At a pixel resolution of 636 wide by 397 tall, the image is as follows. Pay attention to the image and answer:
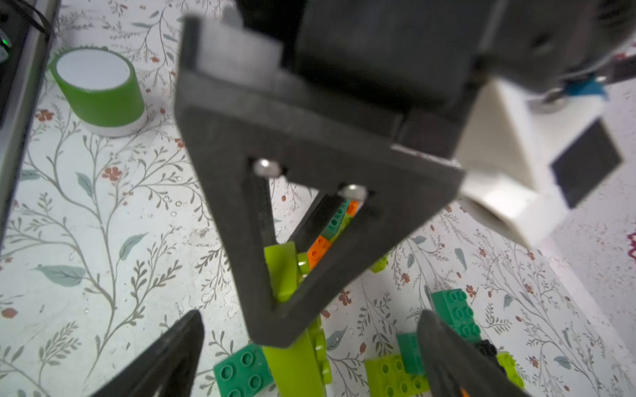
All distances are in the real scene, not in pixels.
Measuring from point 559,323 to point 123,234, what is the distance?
604 millimetres

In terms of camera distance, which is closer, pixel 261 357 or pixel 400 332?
pixel 261 357

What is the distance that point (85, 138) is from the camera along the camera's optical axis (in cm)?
23.4

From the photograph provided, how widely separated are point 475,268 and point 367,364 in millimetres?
234

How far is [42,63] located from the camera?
0.827 feet

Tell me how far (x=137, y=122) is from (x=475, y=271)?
48.9 centimetres

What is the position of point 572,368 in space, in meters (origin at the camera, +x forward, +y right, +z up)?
(0.342, 0.362, -0.225)

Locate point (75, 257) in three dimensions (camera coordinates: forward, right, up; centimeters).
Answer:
(18.9, -20.6, -4.7)

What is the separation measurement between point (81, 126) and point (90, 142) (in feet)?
0.075

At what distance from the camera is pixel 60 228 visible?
193 millimetres

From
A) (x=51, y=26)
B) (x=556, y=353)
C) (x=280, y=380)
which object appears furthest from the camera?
(x=556, y=353)

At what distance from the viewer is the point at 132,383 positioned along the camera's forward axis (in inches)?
2.37

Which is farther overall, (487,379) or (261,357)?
(261,357)

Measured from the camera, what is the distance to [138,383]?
0.061 meters

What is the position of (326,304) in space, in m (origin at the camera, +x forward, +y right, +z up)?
(0.079, 0.003, -0.034)

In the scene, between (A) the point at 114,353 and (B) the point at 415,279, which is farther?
(B) the point at 415,279

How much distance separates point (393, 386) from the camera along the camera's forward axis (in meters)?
0.218

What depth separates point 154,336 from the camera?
0.186 m

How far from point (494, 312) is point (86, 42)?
65.2 centimetres

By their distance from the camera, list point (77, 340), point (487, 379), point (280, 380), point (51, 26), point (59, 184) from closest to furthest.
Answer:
point (487, 379)
point (280, 380)
point (77, 340)
point (59, 184)
point (51, 26)

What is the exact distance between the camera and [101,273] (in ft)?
0.627

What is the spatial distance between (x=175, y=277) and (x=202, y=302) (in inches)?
1.31

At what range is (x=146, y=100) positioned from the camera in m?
0.283
